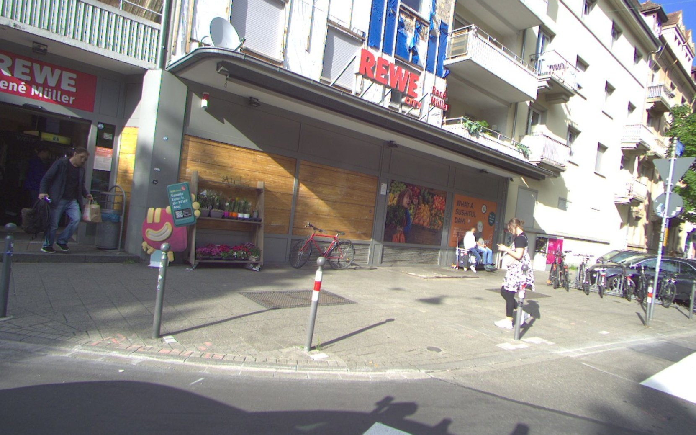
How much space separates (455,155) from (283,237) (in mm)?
6155

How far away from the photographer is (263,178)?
9303 millimetres

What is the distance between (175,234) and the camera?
308 inches

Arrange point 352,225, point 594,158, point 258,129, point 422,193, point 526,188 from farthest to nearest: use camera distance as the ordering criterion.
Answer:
point 594,158
point 526,188
point 422,193
point 352,225
point 258,129

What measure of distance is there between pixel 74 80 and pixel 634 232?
31.0 meters

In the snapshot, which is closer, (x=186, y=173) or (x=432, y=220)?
(x=186, y=173)

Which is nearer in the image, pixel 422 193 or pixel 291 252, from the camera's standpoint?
pixel 291 252

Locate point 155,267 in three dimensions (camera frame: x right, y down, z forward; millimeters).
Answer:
(-3447, 872, 7566)

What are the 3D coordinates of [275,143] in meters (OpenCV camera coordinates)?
(-1.62, -1.61, 9.37)

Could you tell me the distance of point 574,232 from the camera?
67.9 ft

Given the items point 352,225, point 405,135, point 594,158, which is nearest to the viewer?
point 405,135

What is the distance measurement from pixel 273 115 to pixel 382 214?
4144 millimetres

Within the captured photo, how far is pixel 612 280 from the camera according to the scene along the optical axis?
43.6ft

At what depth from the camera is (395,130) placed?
31.1 ft

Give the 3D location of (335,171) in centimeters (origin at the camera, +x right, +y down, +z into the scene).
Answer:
(-30, -114, 1057)

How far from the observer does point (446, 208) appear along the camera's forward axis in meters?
13.6

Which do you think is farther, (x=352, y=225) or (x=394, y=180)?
(x=394, y=180)

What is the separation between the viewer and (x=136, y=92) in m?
8.21

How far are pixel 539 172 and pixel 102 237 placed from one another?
1275 centimetres

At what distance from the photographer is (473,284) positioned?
35.3 ft

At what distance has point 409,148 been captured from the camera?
12137 mm

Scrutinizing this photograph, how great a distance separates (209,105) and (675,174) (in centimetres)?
1036

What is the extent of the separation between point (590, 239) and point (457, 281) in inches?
593
